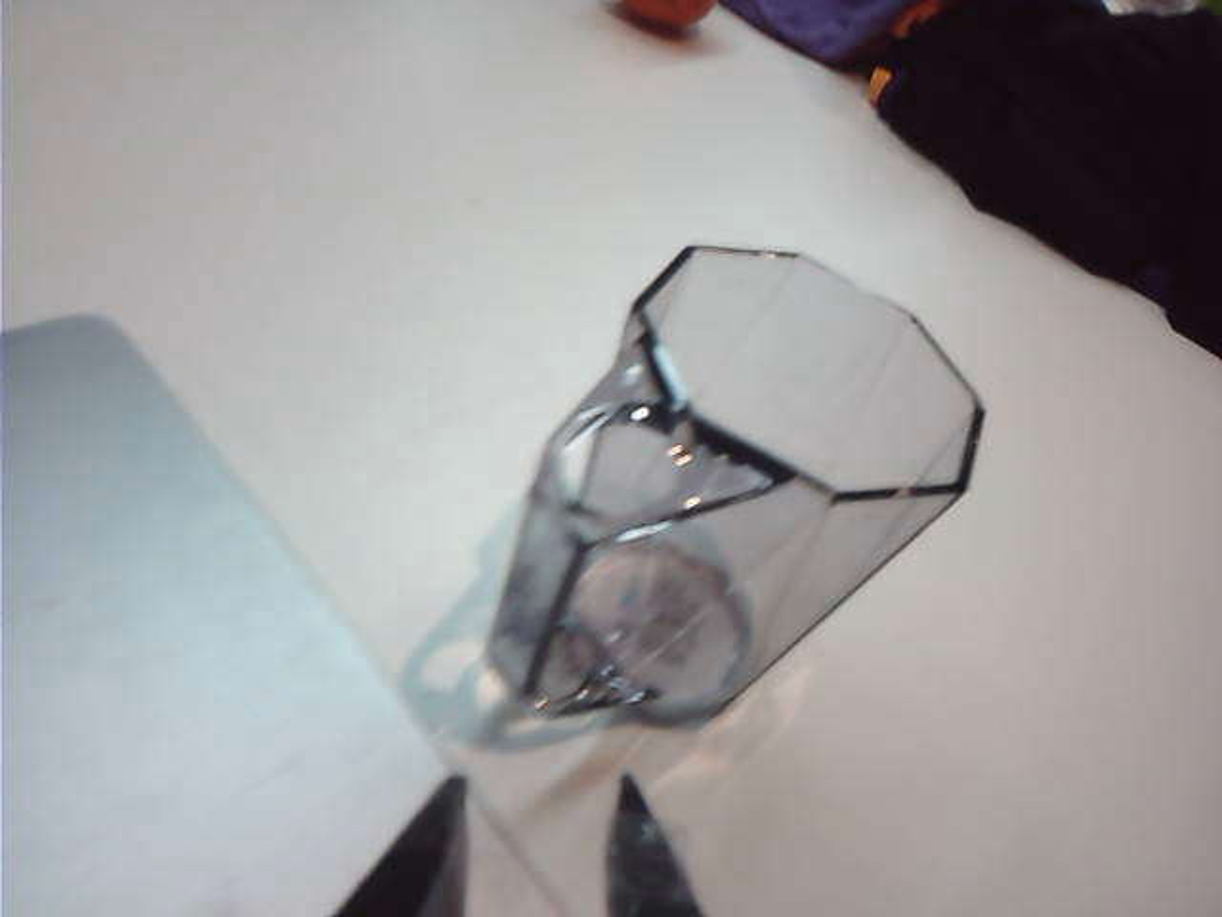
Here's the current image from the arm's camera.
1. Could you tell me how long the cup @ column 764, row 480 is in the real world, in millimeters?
124 mm
